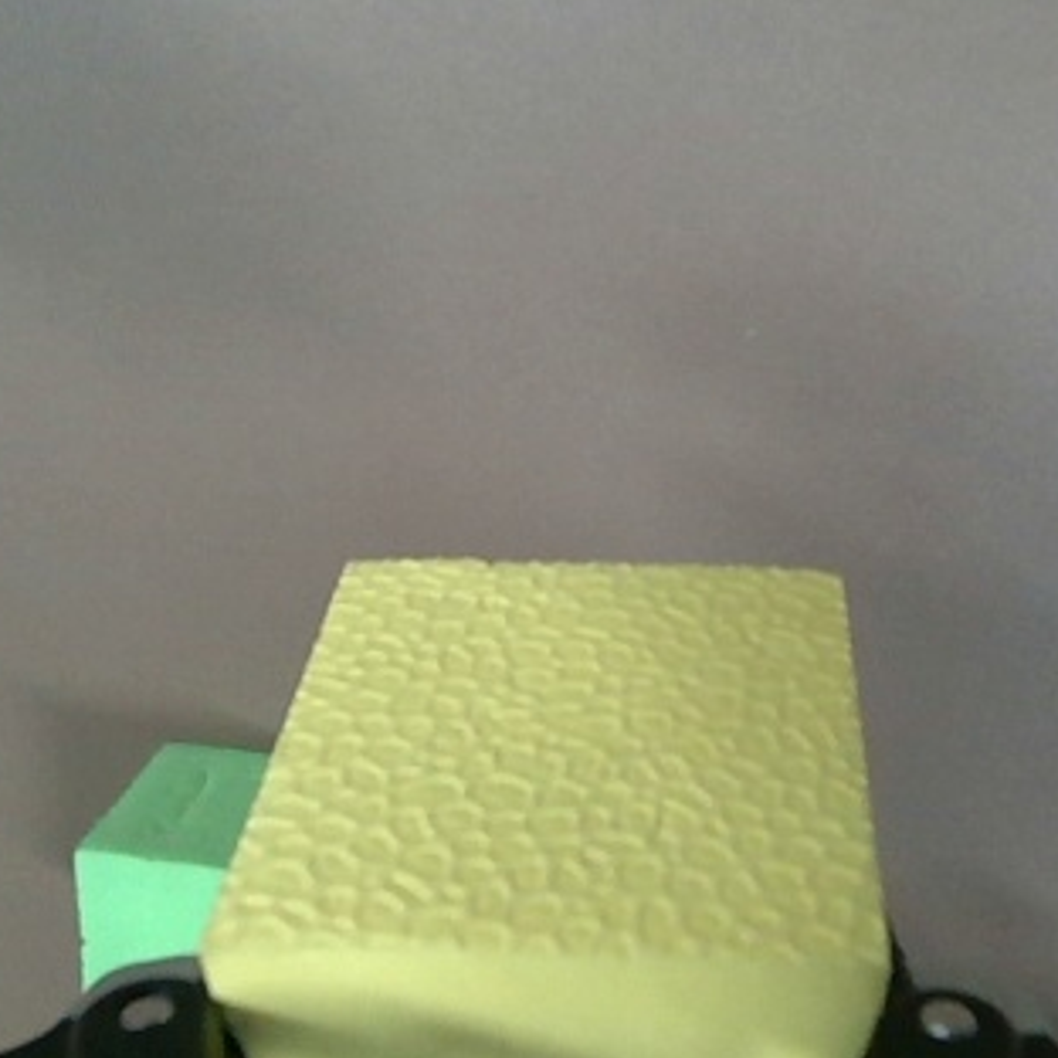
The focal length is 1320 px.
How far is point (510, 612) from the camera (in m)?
0.15
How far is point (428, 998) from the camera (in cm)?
11.2
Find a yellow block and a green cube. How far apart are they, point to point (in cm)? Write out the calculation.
Yellow block: at (544, 954), depth: about 11.1 cm
Green cube: at (154, 859), depth: about 34.0 cm
Gap in the image plane: about 13.9 cm
Depth gap = 34.0 - 11.1 = 22.9 cm
Total distance = sqrt(gap in the image plane^2 + depth gap^2) = sqrt(13.9^2 + 22.9^2) = 26.8 cm
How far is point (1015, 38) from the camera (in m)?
0.33
